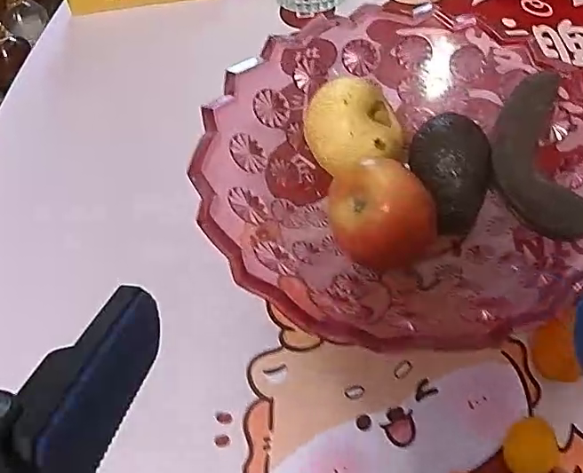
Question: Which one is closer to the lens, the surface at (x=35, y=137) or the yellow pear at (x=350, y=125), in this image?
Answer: The closer one is the yellow pear at (x=350, y=125).

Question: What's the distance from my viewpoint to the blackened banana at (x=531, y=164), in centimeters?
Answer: I'd say 31 centimeters.

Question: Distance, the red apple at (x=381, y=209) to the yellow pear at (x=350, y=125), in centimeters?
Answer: I'd say 7 centimeters.

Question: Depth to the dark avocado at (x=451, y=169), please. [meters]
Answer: Its depth is about 0.33 meters.

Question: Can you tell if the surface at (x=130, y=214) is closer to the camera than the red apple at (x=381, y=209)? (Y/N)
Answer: N

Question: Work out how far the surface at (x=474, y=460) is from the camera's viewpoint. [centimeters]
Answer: 29 centimeters, roughly.

